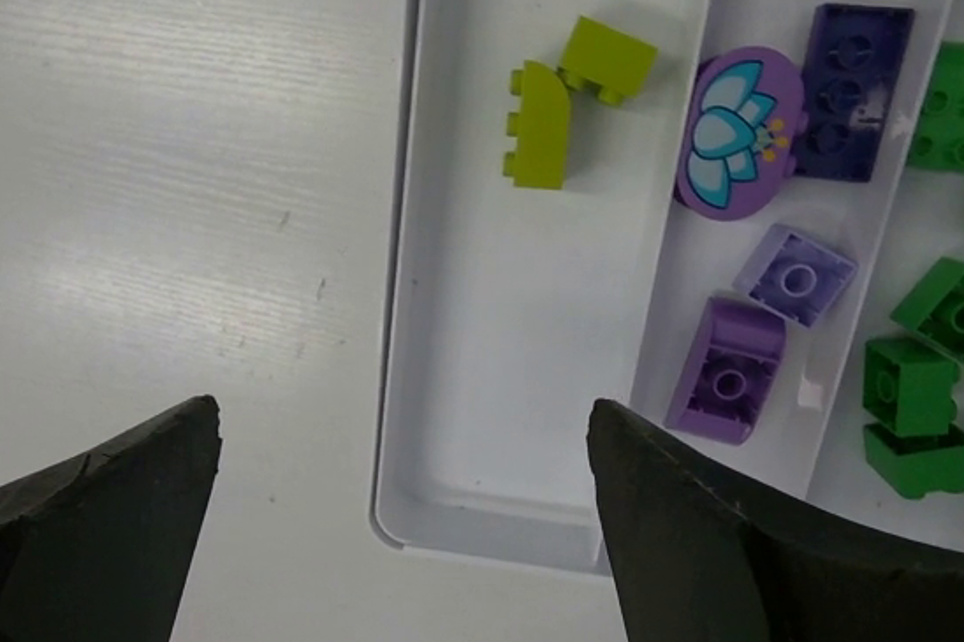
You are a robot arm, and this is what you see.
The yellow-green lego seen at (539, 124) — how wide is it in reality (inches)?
about 0.9 in
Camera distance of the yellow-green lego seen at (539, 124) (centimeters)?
about 26.4 cm
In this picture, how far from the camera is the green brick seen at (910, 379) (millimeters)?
about 271 mm
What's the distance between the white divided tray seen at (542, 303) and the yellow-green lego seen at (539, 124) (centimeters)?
about 8.5 cm
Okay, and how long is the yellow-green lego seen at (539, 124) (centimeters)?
about 4.6 cm
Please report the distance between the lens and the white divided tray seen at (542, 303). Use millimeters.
about 316 mm
